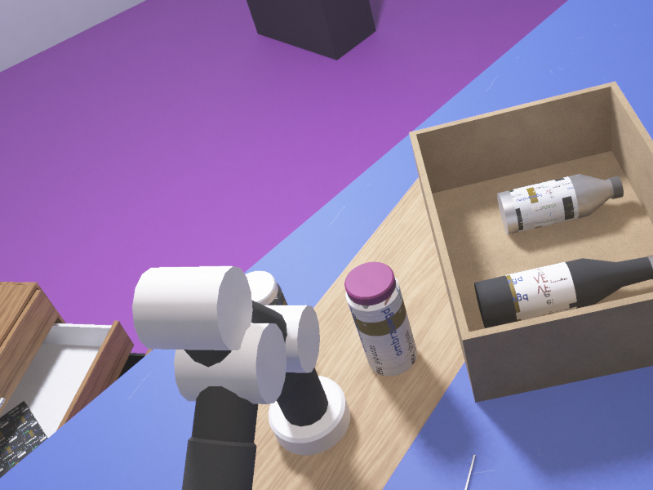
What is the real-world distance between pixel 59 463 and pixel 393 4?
9.691 feet

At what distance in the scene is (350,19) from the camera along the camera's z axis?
334.7cm

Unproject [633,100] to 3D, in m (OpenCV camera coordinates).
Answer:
(0.493, -0.231, 1.305)

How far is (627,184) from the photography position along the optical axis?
3.838ft

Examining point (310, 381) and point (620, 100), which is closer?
point (310, 381)

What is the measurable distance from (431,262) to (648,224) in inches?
11.73

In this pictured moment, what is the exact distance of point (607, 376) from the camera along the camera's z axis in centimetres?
95.8

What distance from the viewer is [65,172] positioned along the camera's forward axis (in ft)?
10.773

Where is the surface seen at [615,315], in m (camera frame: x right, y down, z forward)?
(0.315, 0.077, 0.887)

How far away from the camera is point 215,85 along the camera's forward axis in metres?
3.489

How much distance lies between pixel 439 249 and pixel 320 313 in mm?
222

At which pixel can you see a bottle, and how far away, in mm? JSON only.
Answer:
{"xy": [555, 201], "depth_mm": 1109}

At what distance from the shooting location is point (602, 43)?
1.437m

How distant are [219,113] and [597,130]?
2.304 metres

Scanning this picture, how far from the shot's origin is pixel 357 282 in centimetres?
95.3

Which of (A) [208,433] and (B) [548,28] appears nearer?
(A) [208,433]

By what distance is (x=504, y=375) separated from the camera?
0.944m

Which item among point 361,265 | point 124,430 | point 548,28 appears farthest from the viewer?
point 548,28
